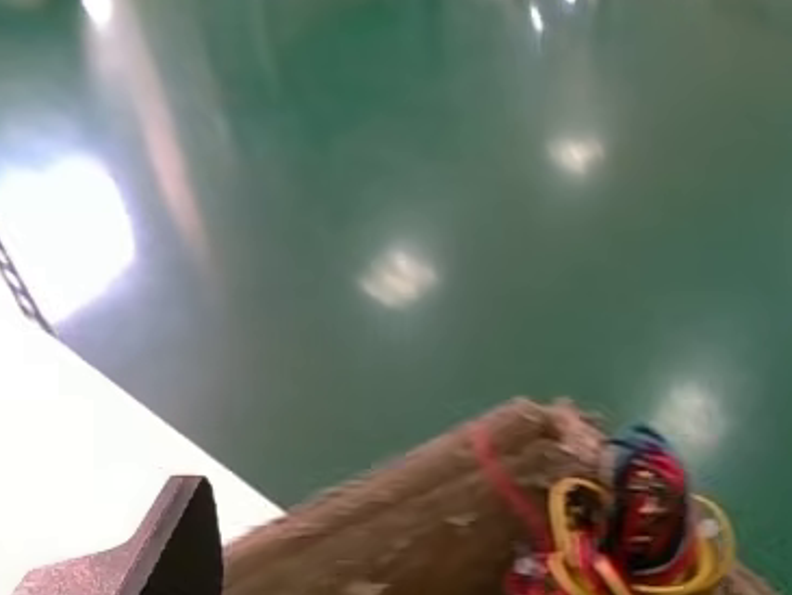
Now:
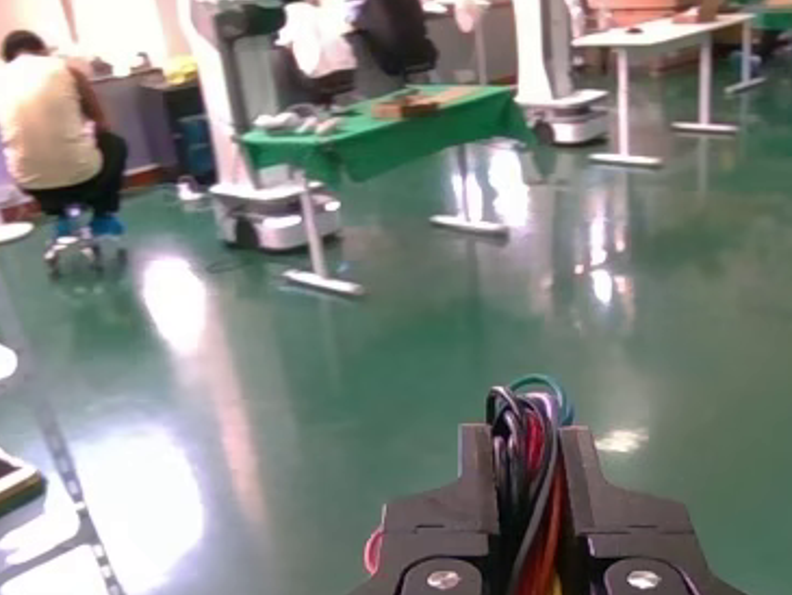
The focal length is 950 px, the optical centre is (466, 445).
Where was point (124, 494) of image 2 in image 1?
[34, 198]
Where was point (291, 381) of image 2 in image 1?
[216, 73]
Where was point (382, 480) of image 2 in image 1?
[325, 186]
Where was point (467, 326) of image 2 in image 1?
[416, 12]
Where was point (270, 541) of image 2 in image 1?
[201, 254]
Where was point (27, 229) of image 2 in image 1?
out of view
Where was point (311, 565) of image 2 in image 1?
[248, 280]
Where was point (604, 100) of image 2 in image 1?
out of view
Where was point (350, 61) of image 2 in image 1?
out of view
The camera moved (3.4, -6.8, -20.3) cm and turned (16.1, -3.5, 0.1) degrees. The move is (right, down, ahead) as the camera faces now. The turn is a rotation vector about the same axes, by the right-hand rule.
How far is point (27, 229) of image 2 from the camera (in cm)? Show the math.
In image 1: out of view, so can't triangulate
Depth ~ 592.1 cm
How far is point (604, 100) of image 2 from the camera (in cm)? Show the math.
In image 1: out of view, so can't triangulate
Depth ~ 680.3 cm
